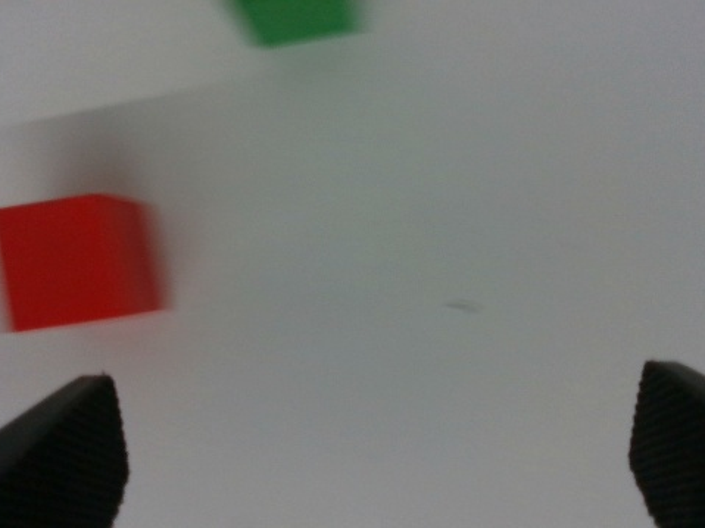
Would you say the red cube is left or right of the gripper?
Left
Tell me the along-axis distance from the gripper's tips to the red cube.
140 mm
